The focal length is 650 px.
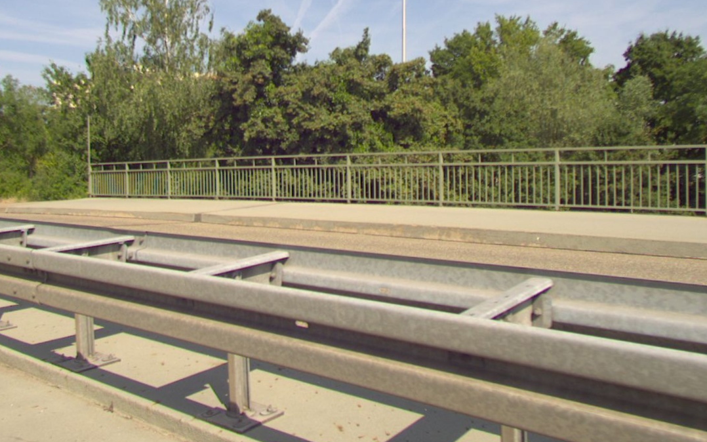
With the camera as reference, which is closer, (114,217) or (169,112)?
(114,217)

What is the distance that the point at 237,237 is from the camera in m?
11.9

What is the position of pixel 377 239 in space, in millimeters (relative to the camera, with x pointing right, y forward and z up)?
(393, 11515, -309)

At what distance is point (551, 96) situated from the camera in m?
39.1

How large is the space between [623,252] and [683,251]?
71cm

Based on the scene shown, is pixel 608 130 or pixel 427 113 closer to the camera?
pixel 427 113

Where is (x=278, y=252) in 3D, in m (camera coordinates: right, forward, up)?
(-1.17, 10.09, -0.46)

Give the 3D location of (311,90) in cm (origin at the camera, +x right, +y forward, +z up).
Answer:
(-116, 1752, 343)

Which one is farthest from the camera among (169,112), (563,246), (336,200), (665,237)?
(169,112)

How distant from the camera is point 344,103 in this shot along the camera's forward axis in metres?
17.2

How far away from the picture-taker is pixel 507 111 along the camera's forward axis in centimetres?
2655

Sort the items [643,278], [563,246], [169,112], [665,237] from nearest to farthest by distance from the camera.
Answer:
[643,278] → [665,237] → [563,246] → [169,112]

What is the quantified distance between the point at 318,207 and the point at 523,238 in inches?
247

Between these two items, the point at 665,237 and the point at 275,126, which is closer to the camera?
the point at 665,237

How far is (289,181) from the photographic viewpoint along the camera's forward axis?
17993 mm

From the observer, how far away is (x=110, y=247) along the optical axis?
10.7m

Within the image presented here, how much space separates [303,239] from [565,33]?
164 feet

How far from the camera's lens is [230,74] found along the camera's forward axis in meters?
18.5

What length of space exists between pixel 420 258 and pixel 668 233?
3557 millimetres

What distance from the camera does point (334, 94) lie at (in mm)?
17610

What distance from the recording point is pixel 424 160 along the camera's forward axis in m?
17.9

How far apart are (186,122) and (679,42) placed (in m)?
46.8

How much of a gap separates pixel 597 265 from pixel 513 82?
33.2 m
